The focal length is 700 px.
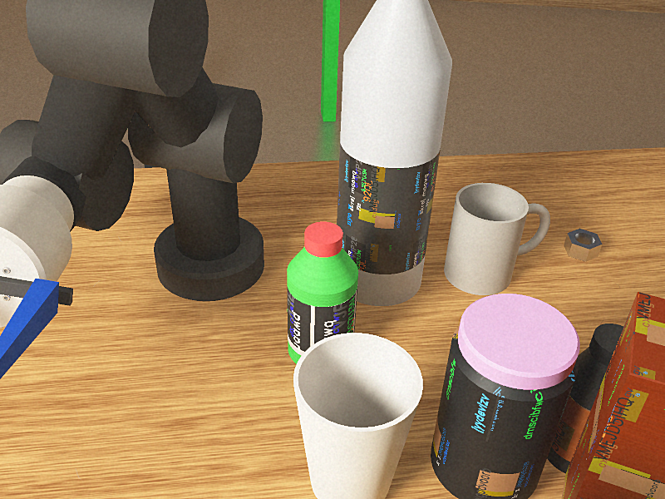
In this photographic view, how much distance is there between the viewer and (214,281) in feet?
2.15

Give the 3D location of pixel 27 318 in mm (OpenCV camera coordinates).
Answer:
(-183, 41, 422)

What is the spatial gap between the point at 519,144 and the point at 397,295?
195.8 centimetres

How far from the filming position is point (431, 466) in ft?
1.76

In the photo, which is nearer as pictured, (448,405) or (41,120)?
(448,405)

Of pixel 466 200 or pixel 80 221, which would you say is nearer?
pixel 80 221

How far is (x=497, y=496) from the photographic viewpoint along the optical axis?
1.617 ft

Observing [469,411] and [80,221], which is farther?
[80,221]

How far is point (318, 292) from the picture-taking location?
0.55 metres

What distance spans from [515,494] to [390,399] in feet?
0.36

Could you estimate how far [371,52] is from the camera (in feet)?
1.77

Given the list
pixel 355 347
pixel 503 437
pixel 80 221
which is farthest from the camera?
pixel 80 221

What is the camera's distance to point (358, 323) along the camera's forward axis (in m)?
0.66

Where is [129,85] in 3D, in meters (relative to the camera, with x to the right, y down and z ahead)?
(-0.135, -0.109, 0.466)

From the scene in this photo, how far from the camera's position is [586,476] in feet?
1.39

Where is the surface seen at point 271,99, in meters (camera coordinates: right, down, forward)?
(-0.236, -0.579, 2.712)

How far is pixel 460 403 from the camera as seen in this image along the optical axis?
461mm

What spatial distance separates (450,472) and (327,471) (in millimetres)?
94

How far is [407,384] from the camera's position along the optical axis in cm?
47.8

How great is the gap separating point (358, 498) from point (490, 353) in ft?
0.47

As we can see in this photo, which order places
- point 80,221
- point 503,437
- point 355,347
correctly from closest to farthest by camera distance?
point 503,437, point 355,347, point 80,221

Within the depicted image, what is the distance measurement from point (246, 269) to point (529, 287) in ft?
0.93

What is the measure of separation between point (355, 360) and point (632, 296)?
1.144 ft
